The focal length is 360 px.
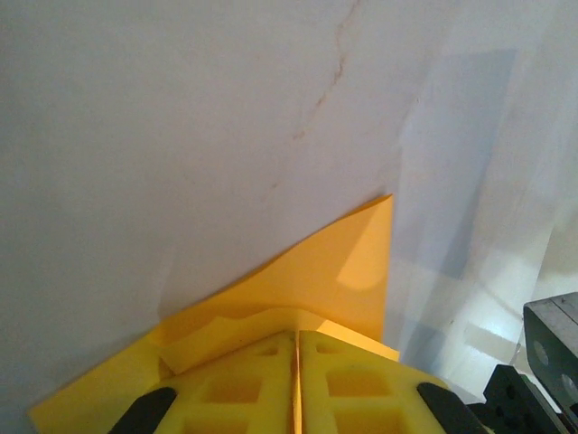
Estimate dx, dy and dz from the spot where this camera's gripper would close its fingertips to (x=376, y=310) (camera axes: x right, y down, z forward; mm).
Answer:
(29, -2, 31)

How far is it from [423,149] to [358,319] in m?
0.062

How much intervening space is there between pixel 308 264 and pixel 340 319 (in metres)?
0.030

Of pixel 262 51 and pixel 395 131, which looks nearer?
pixel 262 51

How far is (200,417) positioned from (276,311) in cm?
3.1

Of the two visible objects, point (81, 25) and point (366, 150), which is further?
point (366, 150)

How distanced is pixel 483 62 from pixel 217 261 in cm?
14.0

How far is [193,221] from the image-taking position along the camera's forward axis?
0.063 meters

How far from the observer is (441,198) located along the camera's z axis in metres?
0.148

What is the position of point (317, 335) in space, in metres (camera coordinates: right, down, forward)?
(0.007, 0.029, 0.086)

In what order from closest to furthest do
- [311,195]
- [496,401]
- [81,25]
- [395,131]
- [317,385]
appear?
[81,25], [317,385], [311,195], [395,131], [496,401]

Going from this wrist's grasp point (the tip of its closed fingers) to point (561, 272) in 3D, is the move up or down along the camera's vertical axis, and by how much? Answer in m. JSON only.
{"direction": "down", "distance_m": 0.057}

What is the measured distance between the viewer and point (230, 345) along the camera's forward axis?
3.03 inches

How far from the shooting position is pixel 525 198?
0.960 feet

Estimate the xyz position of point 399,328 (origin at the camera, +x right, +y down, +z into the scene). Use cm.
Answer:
(4.7, 4.8, 15.1)

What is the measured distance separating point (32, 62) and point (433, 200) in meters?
0.133

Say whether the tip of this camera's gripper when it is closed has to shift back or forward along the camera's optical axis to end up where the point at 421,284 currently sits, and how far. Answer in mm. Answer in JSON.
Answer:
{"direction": "forward", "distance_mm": 63}

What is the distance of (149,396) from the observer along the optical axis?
0.061 metres

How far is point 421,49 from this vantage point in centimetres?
10.5

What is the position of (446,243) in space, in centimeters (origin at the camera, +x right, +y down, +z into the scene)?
(7.5, 1.3, 16.9)

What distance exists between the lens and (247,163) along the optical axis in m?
0.069

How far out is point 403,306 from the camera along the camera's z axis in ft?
0.485

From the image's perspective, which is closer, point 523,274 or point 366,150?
point 366,150

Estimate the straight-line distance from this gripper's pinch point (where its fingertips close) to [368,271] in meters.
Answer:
0.035

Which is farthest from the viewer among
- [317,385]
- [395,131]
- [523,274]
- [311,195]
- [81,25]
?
[523,274]

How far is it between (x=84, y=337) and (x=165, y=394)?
1.8cm

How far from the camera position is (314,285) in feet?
0.307
